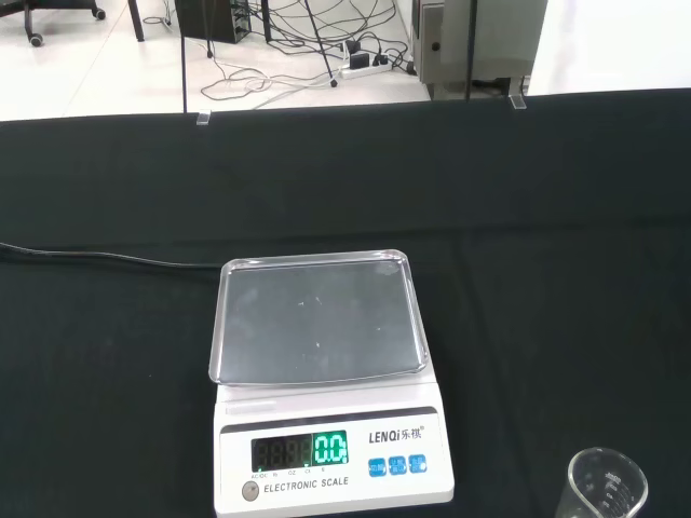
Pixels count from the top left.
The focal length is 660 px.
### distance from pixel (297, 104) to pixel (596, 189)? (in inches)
Around 73.5 in.

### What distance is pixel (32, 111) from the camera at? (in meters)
I'd say 2.560 m.

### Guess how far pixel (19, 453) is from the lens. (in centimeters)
I'd say 57.5 cm.

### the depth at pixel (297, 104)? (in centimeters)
Somewhere near 257.5 cm.

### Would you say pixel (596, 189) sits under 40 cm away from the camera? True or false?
false

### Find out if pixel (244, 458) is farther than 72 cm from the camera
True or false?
false

